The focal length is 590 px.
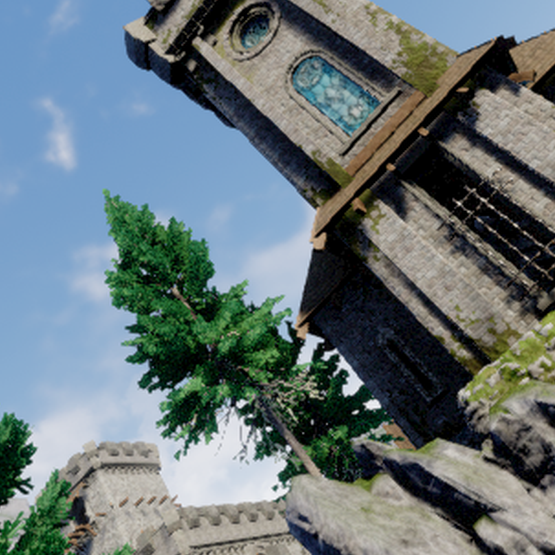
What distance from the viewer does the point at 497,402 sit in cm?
1270

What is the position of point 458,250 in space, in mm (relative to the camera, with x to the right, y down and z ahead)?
(4430, -746, 15351)

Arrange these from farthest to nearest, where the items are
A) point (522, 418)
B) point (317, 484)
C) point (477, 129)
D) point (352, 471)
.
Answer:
point (352, 471) > point (477, 129) > point (317, 484) > point (522, 418)

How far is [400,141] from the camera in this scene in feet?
53.7

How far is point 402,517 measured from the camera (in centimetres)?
1250

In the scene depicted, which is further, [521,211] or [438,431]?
[438,431]

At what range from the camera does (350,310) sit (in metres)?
19.9

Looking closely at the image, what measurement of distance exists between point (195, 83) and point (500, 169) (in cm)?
1272

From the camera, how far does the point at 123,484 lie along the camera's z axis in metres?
66.4

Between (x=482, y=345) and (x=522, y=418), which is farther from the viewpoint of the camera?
(x=482, y=345)

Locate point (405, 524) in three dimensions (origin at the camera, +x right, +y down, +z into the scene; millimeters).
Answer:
(2429, 4829, 12223)

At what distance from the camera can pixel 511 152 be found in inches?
590

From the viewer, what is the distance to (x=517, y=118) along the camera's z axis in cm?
1510

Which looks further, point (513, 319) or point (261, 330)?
point (261, 330)

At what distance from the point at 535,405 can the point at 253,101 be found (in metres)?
12.9

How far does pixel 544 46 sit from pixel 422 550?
49.5 feet

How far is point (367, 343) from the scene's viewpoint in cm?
1937

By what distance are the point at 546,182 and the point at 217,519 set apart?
4868cm

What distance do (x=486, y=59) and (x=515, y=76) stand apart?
143cm

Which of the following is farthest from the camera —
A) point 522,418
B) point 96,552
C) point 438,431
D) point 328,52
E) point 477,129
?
point 96,552

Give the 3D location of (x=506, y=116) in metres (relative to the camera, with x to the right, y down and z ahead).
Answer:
(5.60, -4.08, 15.26)

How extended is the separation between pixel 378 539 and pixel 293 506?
9.60 feet

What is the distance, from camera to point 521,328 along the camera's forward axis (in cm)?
1400
